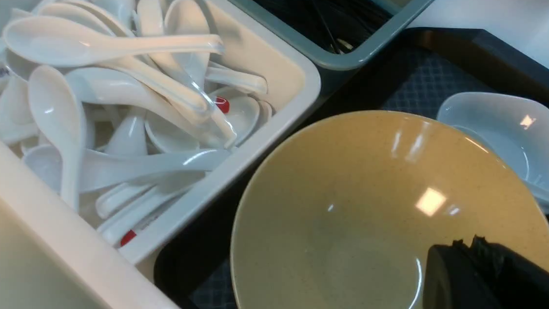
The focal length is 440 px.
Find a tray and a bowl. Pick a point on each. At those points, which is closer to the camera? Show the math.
Tray: at (439, 62), depth ≈ 50.4 cm
Bowl: at (378, 186), depth ≈ 38.4 cm
Comparison: 38.4 < 50.4
Answer: bowl
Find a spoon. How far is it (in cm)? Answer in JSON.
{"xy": [57, 113], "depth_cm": 34.3}
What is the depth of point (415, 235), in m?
0.37
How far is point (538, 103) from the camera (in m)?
0.44
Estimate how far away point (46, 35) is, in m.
0.36
